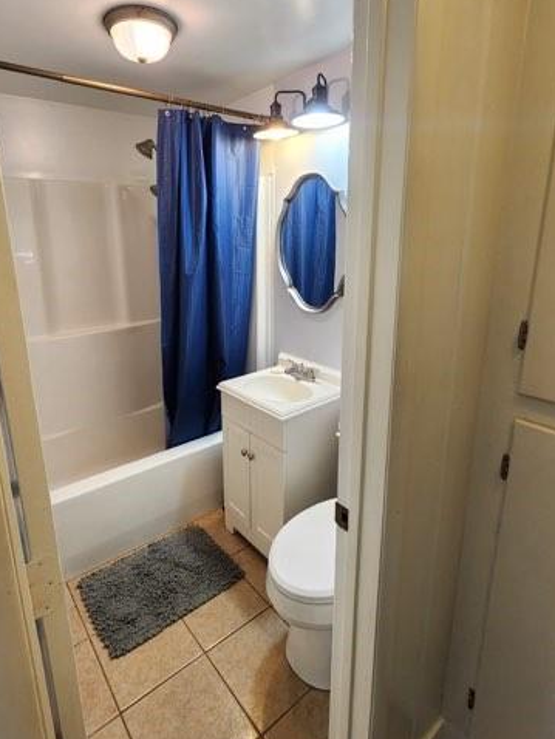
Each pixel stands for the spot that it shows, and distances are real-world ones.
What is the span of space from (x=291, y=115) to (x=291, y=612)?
2149 millimetres

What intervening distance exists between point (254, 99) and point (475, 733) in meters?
2.74

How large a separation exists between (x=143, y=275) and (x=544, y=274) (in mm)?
2387

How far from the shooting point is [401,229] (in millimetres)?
723

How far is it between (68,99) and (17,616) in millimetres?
2619

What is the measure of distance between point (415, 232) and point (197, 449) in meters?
1.75

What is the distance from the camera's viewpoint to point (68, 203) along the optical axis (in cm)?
236

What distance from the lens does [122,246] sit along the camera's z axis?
263 cm

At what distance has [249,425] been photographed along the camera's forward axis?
195 centimetres

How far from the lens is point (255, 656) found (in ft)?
5.41

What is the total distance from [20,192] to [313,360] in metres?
1.89

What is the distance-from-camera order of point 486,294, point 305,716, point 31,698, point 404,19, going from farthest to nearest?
point 305,716, point 486,294, point 404,19, point 31,698

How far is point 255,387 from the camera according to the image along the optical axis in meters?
2.19

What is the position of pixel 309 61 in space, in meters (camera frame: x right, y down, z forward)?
(0.15, -1.43, 1.85)

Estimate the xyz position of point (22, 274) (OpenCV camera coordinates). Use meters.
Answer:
(-1.49, -0.56, 2.30)

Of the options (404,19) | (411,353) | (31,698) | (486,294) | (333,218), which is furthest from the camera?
(333,218)

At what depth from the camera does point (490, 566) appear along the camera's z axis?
3.82 ft

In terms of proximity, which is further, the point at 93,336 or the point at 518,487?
the point at 93,336

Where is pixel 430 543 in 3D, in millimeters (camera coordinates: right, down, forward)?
(356, 406, 1078)

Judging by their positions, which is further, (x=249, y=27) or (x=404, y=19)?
(x=249, y=27)

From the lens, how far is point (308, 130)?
201 cm

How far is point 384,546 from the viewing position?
0.91 metres

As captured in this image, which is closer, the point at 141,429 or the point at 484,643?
the point at 484,643
